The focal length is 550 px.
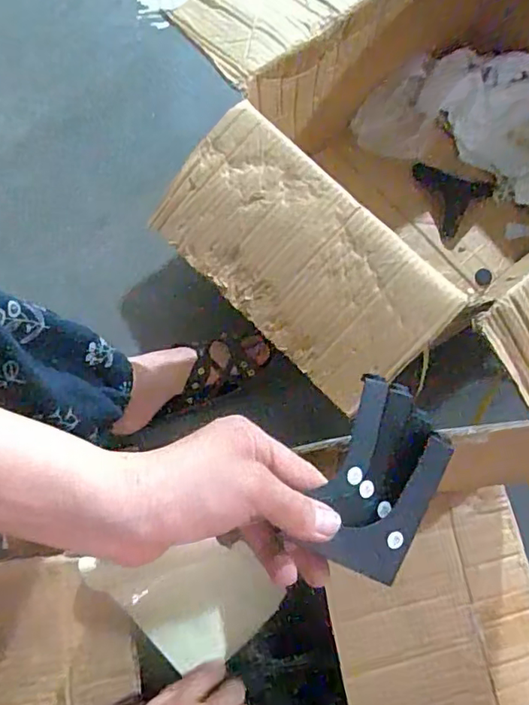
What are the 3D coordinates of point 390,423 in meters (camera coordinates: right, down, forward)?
(0.080, 0.045, 0.348)

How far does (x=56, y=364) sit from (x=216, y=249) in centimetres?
19.8

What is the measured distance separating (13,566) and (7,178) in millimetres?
635

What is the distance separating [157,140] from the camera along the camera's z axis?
2.918ft

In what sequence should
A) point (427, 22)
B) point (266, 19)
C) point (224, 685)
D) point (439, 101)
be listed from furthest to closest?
point (439, 101) → point (427, 22) → point (266, 19) → point (224, 685)

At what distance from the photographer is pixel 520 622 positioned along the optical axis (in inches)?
21.18

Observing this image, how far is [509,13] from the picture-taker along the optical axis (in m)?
0.754

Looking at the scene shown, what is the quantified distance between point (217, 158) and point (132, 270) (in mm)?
316

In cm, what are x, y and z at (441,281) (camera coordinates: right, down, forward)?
(17.4, -7.0, 53.2)

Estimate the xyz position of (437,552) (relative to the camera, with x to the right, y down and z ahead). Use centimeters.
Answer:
(16.8, 19.4, 53.3)

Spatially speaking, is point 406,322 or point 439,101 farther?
point 439,101

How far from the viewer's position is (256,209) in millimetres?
565

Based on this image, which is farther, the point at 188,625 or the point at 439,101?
the point at 439,101

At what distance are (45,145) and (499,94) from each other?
73.2 cm

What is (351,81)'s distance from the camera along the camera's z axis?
756 millimetres

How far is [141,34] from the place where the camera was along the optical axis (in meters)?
0.911

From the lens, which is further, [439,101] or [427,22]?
[439,101]

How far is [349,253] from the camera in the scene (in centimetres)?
54.7

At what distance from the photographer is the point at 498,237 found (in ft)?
2.672

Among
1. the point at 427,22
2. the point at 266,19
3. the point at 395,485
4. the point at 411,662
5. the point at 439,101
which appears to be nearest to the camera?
the point at 395,485

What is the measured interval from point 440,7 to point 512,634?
0.775 m

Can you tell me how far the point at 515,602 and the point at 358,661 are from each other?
0.174 metres

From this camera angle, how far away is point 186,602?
0.530 metres
